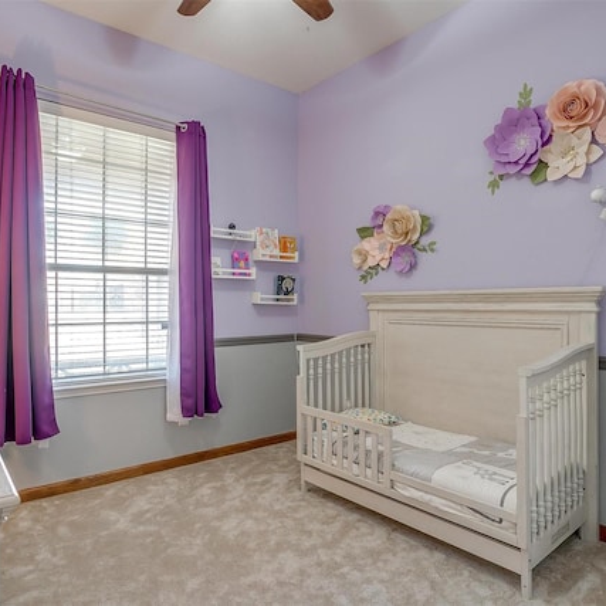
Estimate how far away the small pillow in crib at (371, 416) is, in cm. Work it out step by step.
Edges: (346, 409), (401, 423)
Physical size ≈ 31.2 cm
Apparent size = sqrt((401 - 346)^2 + (423 - 409)^2) = 57 px
Focal length ≈ 460 px
Depth = focal length * physical size / apparent size = 460 * 31.2 / 57 = 251.8 cm
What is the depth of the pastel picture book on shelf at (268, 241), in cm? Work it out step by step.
Edges: (267, 227), (267, 255)
Physical size ≈ 19.6 cm
Apparent size = 255 - 227 = 28 px
Depth = focal length * physical size / apparent size = 460 * 19.6 / 28 = 322.0 cm
